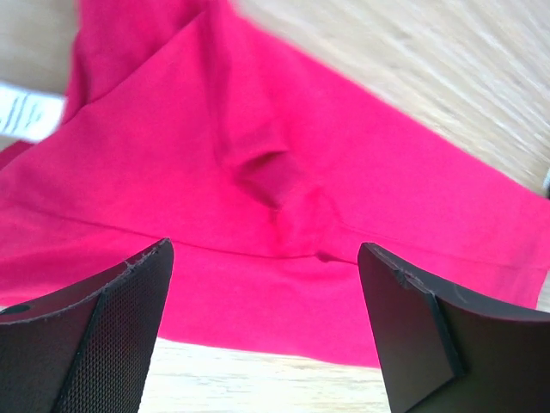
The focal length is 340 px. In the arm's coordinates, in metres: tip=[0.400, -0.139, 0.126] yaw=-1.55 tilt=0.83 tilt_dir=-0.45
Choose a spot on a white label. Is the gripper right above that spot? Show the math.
White label: at (31, 114)
Going straight down, the gripper lands at: (205, 213)
Gap right in the image: about -0.095 m
Gap up in the image: about 0.062 m
Image right, in the arm's axes = (cos(yaw), sin(yaw)) = (cos(-1.55), sin(-1.55)) = (0.021, -1.000)
Image up, in the arm's axes = (-sin(yaw), cos(yaw)) = (1.000, 0.021)
Move = gap right * image right + gap up * image up = -0.095 * (0.021, -1.000) + 0.062 * (1.000, 0.021) = (0.060, 0.096) m
Target = tip + move = (0.400, -0.139) + (0.060, 0.096) = (0.460, -0.043) m
Length of the move = sqrt(0.060^2 + 0.096^2) = 0.113 m
Lined up (within 0.02 m)? 0.113 >= 0.02, so no
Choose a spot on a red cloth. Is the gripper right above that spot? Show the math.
Red cloth: at (204, 135)
Going straight down, the gripper lands at: (205, 213)
Gap right in the image: about -0.001 m
Gap up in the image: about 0.054 m
Image right, in the arm's axes = (cos(yaw), sin(yaw)) = (cos(-1.55), sin(-1.55)) = (0.021, -1.000)
Image up, in the arm's axes = (-sin(yaw), cos(yaw)) = (1.000, 0.021)
Move = gap right * image right + gap up * image up = -0.001 * (0.021, -1.000) + 0.054 * (1.000, 0.021) = (0.054, 0.002) m
Target = tip + move = (0.400, -0.139) + (0.054, 0.002) = (0.454, -0.137) m
Length of the move = sqrt(0.054^2 + 0.002^2) = 0.054 m
Lined up (within 0.02 m)? 0.054 >= 0.02, so no
